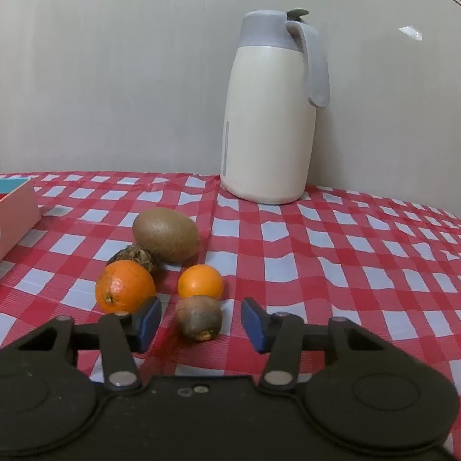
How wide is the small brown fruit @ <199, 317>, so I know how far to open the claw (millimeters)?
28 mm.
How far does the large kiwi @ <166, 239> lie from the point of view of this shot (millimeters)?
210 mm.
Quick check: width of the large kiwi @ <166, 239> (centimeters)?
4.1 cm.
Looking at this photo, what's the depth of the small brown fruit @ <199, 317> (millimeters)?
153 mm.
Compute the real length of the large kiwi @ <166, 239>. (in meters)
0.059 m.
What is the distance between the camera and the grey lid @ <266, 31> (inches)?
9.4 in.
